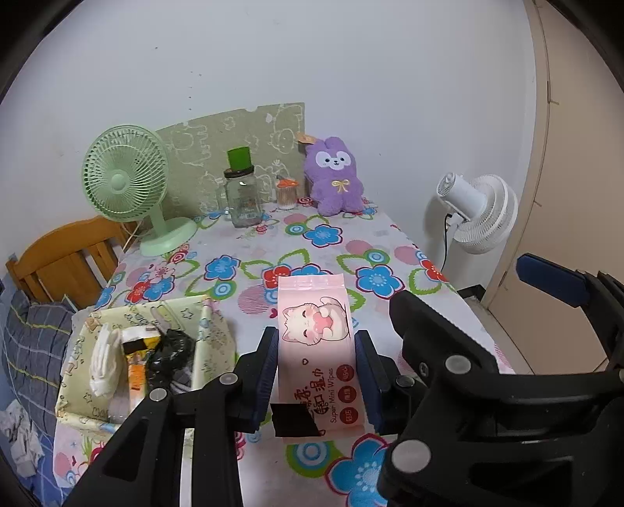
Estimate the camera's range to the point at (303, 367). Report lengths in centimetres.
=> About 10.8 cm.
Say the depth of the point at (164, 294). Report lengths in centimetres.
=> About 38.0 cm.
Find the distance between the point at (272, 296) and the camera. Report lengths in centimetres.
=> About 36.9 cm.
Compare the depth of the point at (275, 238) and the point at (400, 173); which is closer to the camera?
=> The point at (275, 238).
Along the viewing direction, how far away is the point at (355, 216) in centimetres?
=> About 56.8 cm.
